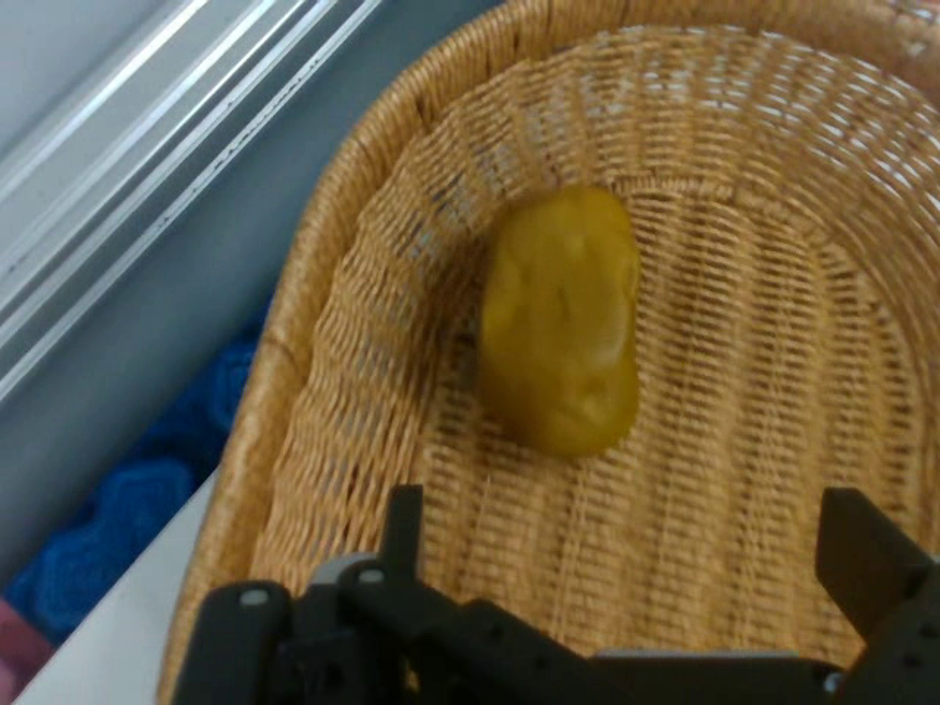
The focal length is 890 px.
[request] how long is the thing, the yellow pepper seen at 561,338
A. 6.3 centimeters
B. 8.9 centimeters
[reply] B.
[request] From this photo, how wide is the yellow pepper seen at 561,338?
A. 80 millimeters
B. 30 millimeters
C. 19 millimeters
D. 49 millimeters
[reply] D.
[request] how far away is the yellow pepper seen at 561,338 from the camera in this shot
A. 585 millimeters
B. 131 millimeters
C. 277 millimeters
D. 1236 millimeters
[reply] C.
